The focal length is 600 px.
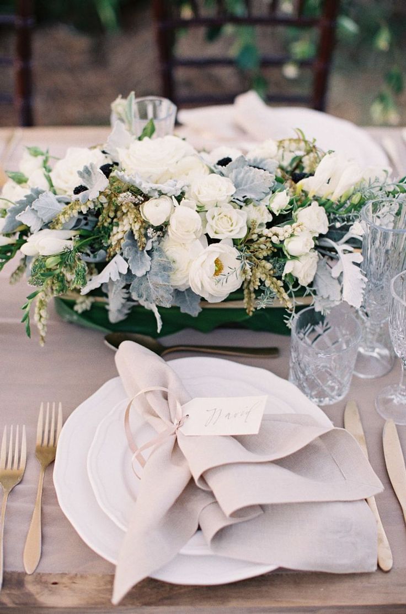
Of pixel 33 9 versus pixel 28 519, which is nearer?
pixel 28 519

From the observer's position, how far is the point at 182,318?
3.35 ft

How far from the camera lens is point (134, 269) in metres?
0.87

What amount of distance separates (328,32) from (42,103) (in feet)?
7.59

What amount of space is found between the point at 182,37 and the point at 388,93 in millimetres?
1248

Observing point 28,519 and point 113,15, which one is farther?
point 113,15

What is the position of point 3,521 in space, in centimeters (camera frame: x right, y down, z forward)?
(-24, 26, 72)

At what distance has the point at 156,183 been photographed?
3.01ft

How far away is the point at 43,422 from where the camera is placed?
2.85ft

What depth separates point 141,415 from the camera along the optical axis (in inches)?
32.9

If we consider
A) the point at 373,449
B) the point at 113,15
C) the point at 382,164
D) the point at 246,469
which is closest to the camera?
the point at 246,469

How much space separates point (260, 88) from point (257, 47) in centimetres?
56

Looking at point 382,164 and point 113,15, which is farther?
point 113,15

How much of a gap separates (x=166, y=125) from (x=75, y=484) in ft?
2.50

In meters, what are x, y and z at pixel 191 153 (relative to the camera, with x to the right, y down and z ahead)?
(-0.02, -0.25, 0.96)

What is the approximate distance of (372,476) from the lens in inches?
28.3

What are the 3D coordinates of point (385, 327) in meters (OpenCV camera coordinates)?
(0.32, 0.04, 1.05)

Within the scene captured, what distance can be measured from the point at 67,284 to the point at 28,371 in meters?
0.18

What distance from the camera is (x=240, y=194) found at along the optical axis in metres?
0.89

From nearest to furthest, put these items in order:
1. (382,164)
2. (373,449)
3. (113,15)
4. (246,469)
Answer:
1. (246,469)
2. (373,449)
3. (382,164)
4. (113,15)

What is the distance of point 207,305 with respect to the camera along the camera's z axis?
3.29ft

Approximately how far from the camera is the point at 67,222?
0.89 meters

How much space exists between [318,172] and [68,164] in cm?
40
